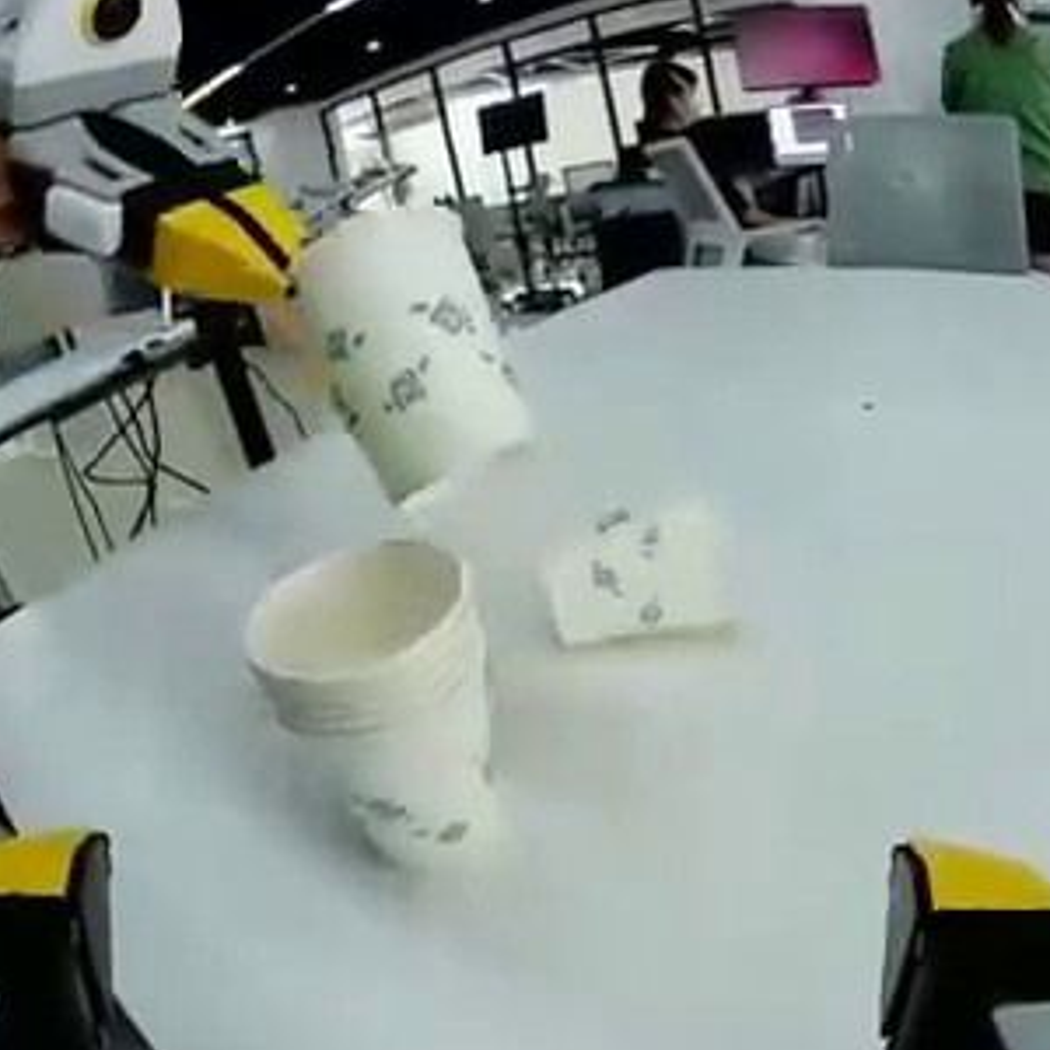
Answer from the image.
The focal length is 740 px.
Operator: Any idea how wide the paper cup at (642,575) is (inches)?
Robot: 3.5 in
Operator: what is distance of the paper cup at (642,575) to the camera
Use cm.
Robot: 34.9 cm
